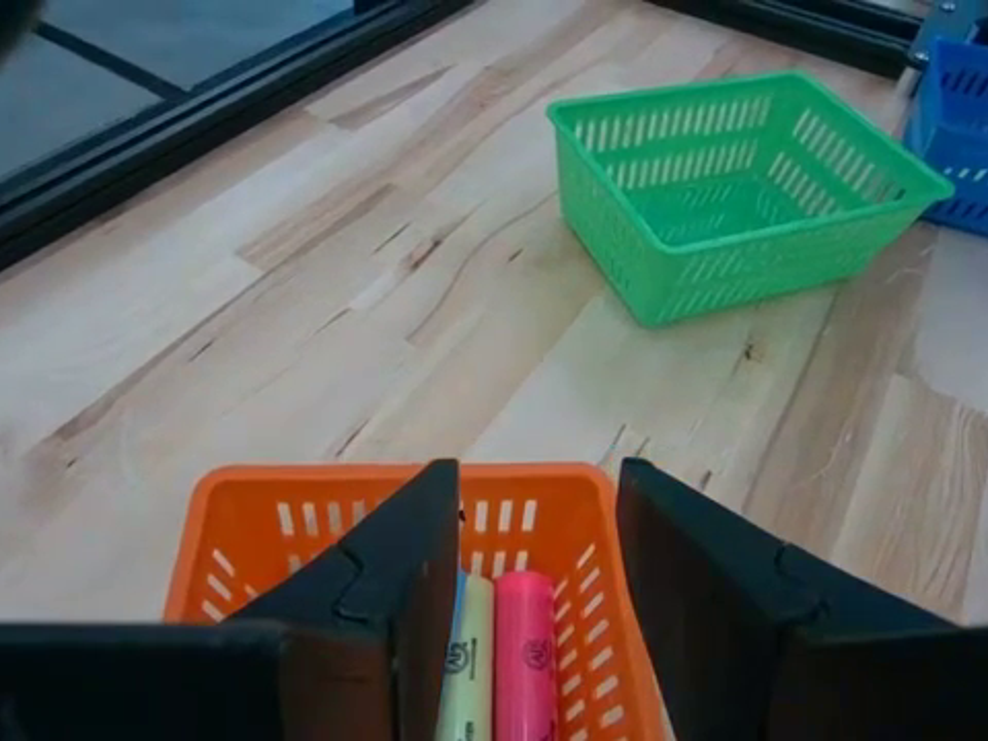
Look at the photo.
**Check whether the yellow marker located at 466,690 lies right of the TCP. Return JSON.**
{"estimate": false}

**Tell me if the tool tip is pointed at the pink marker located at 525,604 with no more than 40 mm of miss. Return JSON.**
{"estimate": false}

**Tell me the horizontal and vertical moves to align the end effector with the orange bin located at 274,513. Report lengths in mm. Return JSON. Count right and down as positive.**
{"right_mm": -69, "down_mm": 45}

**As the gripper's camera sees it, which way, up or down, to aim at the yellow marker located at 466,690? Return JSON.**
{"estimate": "down"}

